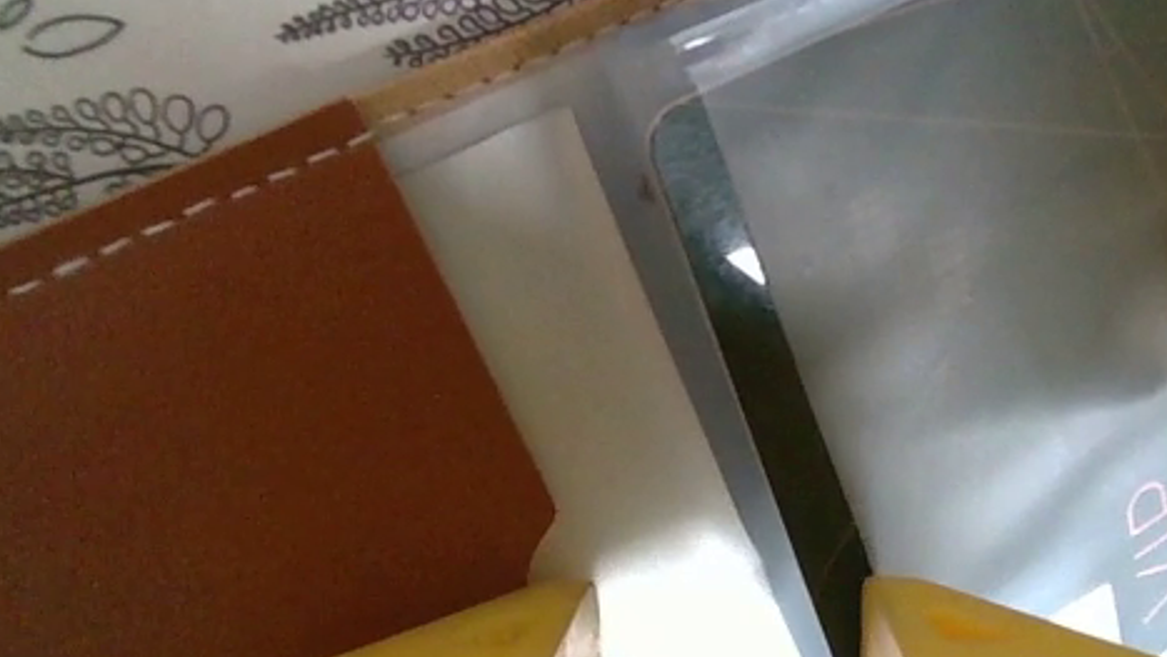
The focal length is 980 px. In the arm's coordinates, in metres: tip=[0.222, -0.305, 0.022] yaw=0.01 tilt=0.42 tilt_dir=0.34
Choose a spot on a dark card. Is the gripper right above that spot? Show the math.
Dark card: pixel (780, 415)
Where the gripper would land: (707, 593)
Gap right in the picture ≈ 0.008 m
Gap up in the picture ≈ 0.020 m
Picture right, in the arm's axes = (cos(yaw), sin(yaw)) = (cos(0.01), sin(0.01)) = (1.000, 0.010)
Picture up, in the arm's axes = (-sin(yaw), cos(yaw)) = (-0.010, 1.000)
Move = gap right × picture right + gap up × picture up = 0.008 × (1.000, 0.010) + 0.020 × (-0.010, 1.000) = (0.008, 0.020) m
Goal = tip + move = (0.222, -0.305) + (0.008, 0.020) = (0.230, -0.285) m
Distance to move = √(0.008² + 0.020²) = 0.022 m
Lined up (within 0.02 m)? 0.022 ≥ 0.02, so no
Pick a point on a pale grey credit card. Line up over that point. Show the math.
Pale grey credit card: pixel (1025, 241)
Where the gripper would land: (707, 593)
Gap right in the picture ≈ 0.034 m
Gap up in the picture ≈ 0.034 m
Picture right, in the arm's axes = (cos(yaw), sin(yaw)) = (cos(0.01), sin(0.01)) = (1.000, 0.010)
Picture up, in the arm's axes = (-sin(yaw), cos(yaw)) = (-0.010, 1.000)
Move = gap right × picture right + gap up × picture up = 0.034 × (1.000, 0.010) + 0.034 × (-0.010, 1.000) = (0.034, 0.034) m
Goal = tip + move = (0.222, -0.305) + (0.034, 0.034) = (0.256, -0.271) m
Distance to move = √(0.034² + 0.034²) = 0.048 m
Lined up before moving (within 0.02 m)? 0.048 ≥ 0.02, so no
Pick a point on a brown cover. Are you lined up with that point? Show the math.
Brown cover: pixel (176, 415)
Where the gripper would land: (707, 593)
Gap right in the picture ≈ -0.043 m
Gap up in the picture ≈ 0.029 m
Picture right, in the arm's axes = (cos(yaw), sin(yaw)) = (cos(0.01), sin(0.01)) = (1.000, 0.010)
Picture up, in the arm's axes = (-sin(yaw), cos(yaw)) = (-0.010, 1.000)
Move = gap right × picture right + gap up × picture up = -0.043 × (1.000, 0.010) + 0.029 × (-0.010, 1.000) = (-0.043, 0.029) m
Goal = tip + move = (0.222, -0.305) + (-0.043, 0.029) = (0.179, -0.276) m
Distance to move = √((-0.043)² + 0.029²) = 0.052 m
Lined up (within 0.02 m)? 0.052 ≥ 0.02, so no
